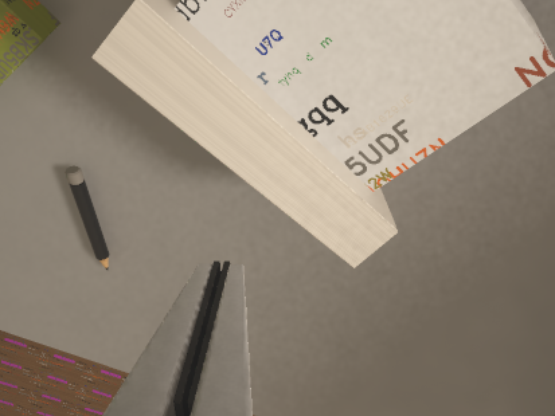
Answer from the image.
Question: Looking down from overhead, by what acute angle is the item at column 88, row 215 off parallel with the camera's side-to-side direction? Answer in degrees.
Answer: 89°

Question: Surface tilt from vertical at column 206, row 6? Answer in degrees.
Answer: 90°

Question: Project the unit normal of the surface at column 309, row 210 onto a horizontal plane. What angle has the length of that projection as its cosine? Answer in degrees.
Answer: 75°

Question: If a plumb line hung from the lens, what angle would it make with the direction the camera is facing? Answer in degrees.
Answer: 41°

